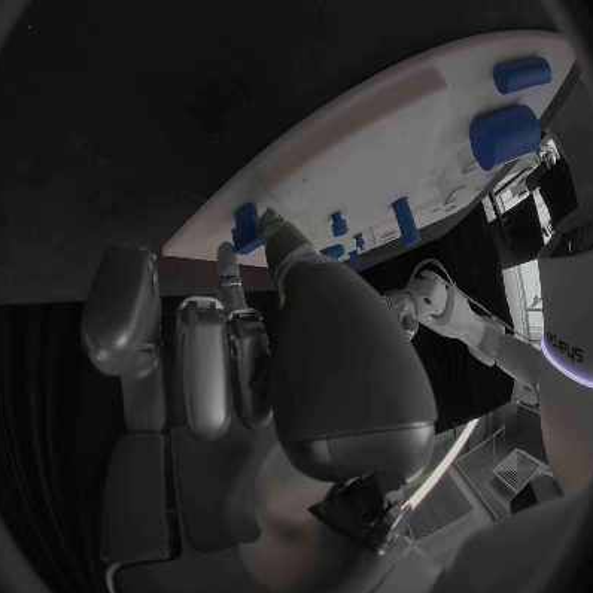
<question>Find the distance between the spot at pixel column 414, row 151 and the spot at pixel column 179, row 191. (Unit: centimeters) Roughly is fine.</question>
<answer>15 cm</answer>
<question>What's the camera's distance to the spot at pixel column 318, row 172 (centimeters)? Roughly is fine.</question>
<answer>10 cm</answer>
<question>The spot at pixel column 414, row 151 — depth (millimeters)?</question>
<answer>104 mm</answer>
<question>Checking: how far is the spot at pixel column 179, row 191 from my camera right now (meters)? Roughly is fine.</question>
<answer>0.10 m</answer>
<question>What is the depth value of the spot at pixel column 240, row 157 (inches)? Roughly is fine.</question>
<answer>4 in</answer>
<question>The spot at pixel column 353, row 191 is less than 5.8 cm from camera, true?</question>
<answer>no</answer>
